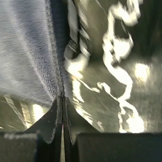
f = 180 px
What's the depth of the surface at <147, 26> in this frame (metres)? Along the camera's viewing axis, the surface at <147, 26> is 0.148m out.
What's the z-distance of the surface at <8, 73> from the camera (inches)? The surface at <8, 73> sits 8.4in from the camera.
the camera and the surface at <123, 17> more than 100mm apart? yes
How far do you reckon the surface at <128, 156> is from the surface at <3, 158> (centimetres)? Measured in 3D, the distance from the surface at <128, 156> to the surface at <3, 158> is 2.2cm.
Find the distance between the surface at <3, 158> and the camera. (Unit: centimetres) Along the camera's viewing axis, the surface at <3, 158> is 3.0cm out.
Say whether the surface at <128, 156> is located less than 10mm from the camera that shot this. no
